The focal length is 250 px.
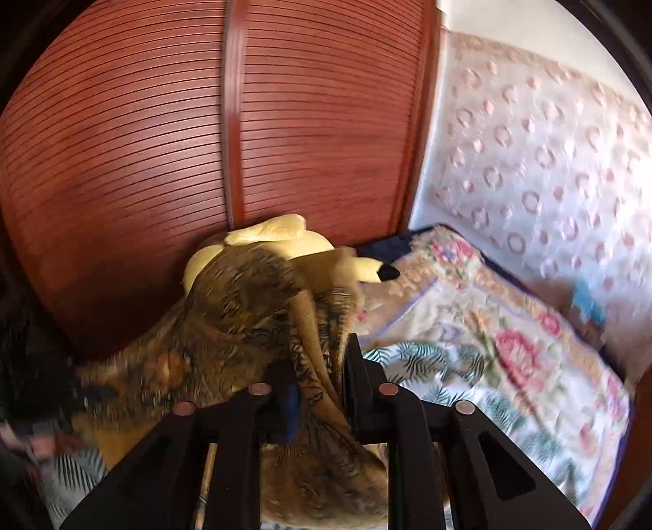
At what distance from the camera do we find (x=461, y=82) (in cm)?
111.6

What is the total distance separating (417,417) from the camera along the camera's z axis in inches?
2.50

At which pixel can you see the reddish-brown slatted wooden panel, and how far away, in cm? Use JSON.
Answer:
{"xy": [163, 143], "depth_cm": 42.1}

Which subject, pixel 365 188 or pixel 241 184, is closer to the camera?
pixel 241 184

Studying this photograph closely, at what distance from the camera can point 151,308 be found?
62.5 centimetres

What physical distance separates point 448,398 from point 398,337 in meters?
0.236

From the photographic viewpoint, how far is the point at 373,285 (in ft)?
2.661

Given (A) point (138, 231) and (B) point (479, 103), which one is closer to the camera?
(A) point (138, 231)

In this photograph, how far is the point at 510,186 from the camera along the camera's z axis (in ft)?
3.913

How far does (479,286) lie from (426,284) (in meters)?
0.276

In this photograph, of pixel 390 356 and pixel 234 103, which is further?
pixel 390 356

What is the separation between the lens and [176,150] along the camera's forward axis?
450 mm

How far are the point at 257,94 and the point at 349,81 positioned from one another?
11.22 inches

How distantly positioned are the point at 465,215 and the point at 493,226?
222mm

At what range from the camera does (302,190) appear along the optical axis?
0.712m

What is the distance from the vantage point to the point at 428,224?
1.829 meters

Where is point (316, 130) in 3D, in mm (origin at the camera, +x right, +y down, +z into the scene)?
(-22, -411, 614)

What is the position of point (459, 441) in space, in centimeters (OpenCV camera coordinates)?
(3.9, 4.7, 5.4)
